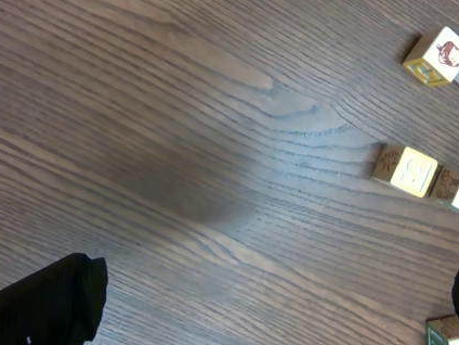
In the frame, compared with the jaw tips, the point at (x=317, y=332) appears lower.
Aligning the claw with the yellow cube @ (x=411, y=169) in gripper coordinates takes 0.109 m to the right and 0.056 m down.
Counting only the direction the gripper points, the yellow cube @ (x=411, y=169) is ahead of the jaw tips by 0.158 m.
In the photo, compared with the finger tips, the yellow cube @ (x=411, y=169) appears higher.
